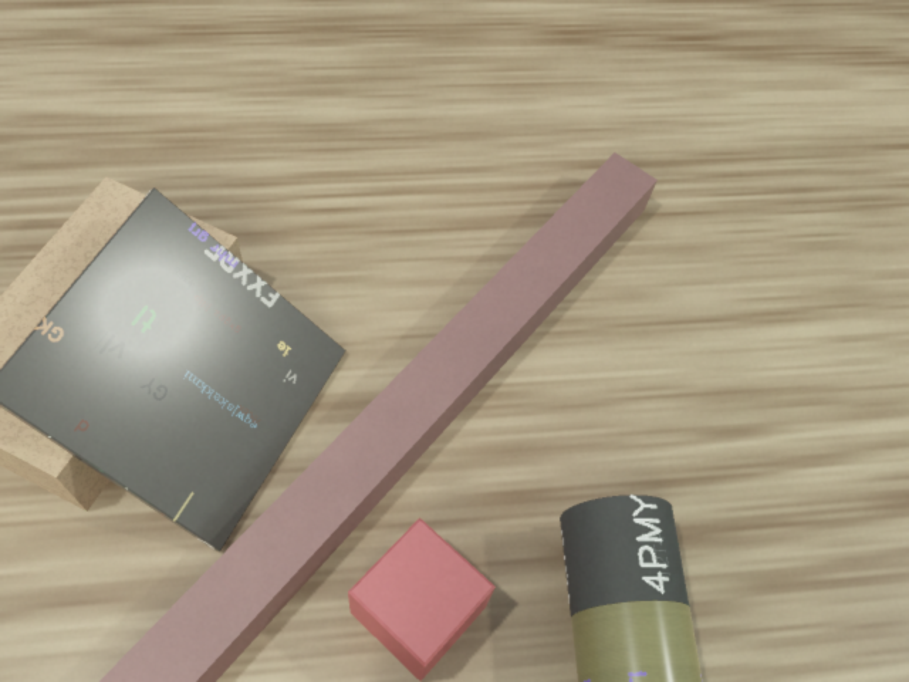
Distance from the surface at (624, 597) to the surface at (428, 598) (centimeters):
5
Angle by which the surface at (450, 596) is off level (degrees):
0
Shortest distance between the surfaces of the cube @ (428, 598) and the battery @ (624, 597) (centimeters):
2
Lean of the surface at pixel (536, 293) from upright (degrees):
90
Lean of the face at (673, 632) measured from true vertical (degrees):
65
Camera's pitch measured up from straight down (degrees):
29
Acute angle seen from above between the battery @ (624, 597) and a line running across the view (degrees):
87
